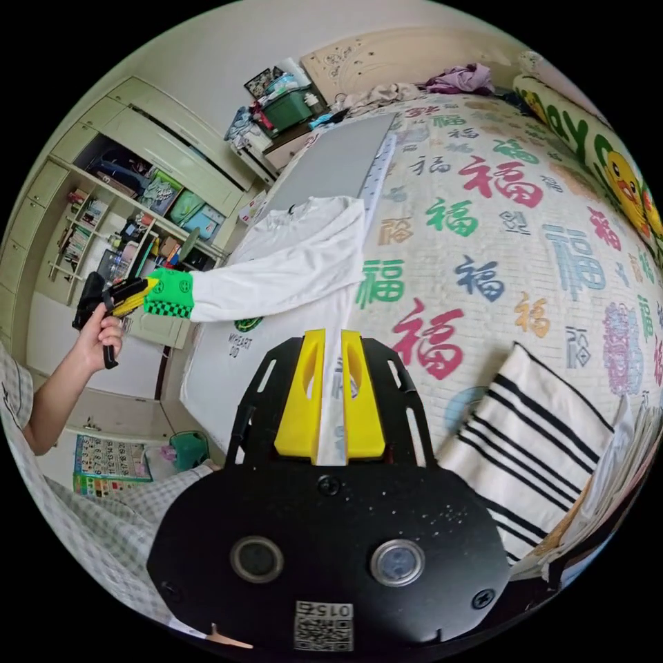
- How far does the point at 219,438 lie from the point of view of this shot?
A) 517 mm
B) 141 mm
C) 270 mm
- A)
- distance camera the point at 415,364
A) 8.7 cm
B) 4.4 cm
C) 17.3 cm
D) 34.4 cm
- D)
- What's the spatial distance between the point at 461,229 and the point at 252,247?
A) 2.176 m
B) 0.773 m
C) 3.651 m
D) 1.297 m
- B)
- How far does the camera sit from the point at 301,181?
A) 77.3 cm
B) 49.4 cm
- A)
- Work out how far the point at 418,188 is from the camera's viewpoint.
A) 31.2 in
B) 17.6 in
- B)
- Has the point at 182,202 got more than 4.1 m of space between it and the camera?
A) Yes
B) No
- B)
